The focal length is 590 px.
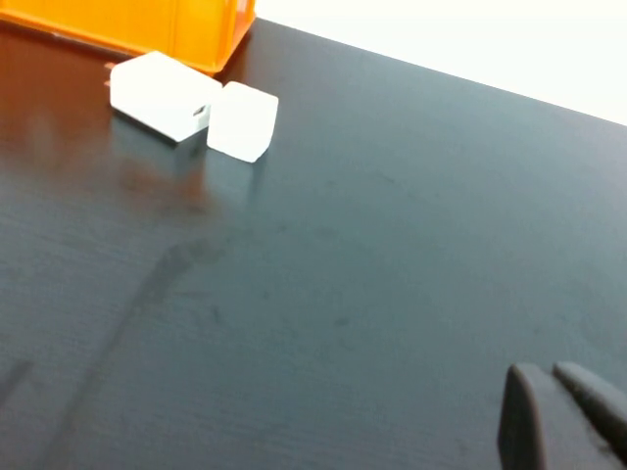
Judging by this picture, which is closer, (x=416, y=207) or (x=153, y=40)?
(x=416, y=207)

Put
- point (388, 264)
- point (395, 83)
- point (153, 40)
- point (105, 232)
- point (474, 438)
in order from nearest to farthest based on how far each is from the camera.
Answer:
1. point (474, 438)
2. point (105, 232)
3. point (388, 264)
4. point (153, 40)
5. point (395, 83)

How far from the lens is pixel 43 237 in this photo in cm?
29.1

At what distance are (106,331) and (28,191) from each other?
0.340ft

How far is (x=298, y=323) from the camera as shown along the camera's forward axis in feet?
0.941

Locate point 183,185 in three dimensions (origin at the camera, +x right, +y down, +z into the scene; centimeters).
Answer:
(-7.5, -3.7, 34.7)

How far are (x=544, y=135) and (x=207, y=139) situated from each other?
0.968ft

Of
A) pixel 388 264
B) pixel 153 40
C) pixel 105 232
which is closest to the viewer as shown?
pixel 105 232

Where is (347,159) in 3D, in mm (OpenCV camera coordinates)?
(25, -62, 411)

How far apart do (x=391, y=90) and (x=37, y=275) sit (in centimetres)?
34.0

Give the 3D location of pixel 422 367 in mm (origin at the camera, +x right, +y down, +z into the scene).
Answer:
(53, 57, 284)

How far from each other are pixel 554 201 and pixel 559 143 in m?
0.100

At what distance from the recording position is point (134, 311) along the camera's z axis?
270 mm

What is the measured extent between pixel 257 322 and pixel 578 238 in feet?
0.789

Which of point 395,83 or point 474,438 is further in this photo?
point 395,83

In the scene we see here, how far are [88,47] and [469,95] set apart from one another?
322 millimetres

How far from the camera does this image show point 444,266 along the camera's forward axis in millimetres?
346

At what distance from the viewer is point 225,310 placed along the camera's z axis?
0.927ft

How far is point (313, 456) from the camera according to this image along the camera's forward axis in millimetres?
237

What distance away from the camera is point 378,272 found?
0.328 m

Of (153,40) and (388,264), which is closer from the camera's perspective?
(388,264)

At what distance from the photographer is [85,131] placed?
363 millimetres

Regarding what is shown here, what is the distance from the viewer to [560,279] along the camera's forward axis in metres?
0.362
